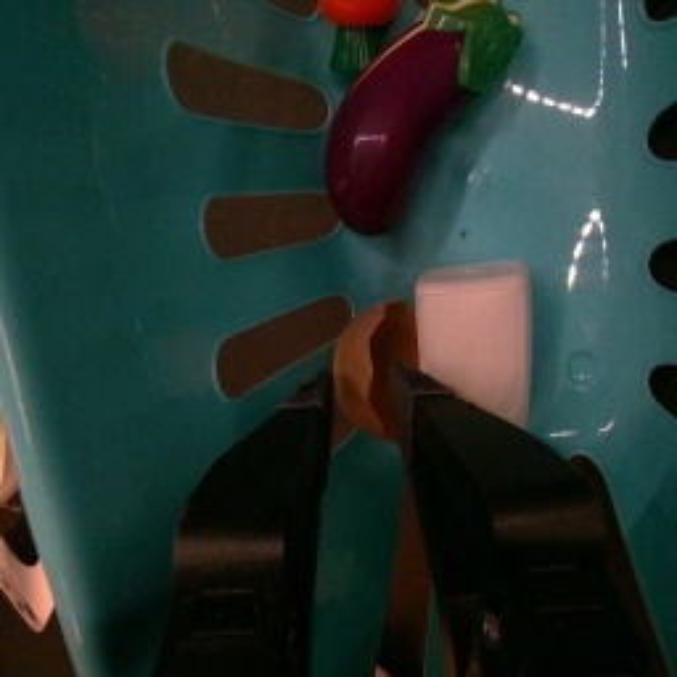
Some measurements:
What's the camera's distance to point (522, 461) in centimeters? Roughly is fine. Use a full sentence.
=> The range from the camera to point (522, 461) is 8 cm.
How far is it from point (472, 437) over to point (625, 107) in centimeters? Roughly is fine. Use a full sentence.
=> The actual distance between point (472, 437) and point (625, 107) is close to 12 cm.
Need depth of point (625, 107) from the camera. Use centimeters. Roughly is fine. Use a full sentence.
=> The distance from the camera to point (625, 107) comes out to 14 cm.
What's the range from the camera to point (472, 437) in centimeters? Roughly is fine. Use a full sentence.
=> The estimated depth of point (472, 437) from the camera is 9 cm.
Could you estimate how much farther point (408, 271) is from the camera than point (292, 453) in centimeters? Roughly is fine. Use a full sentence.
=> Along the depth axis, point (408, 271) lies beyond point (292, 453) by 9 cm.
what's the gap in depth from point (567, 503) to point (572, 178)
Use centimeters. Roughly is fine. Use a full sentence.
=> The extra depth of point (572, 178) over point (567, 503) is 8 cm.
